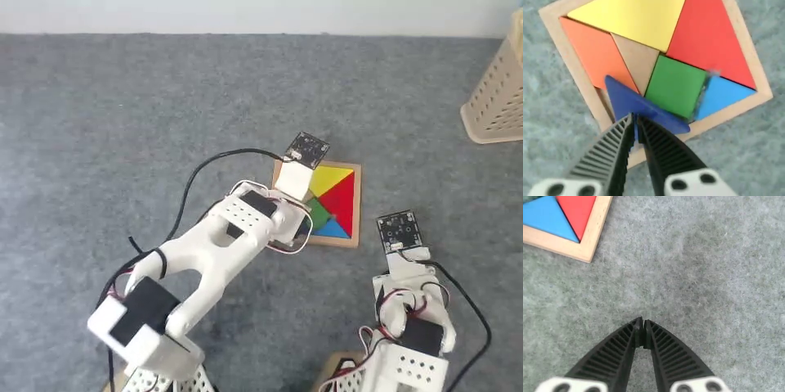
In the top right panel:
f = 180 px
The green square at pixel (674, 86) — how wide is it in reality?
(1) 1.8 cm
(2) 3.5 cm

2

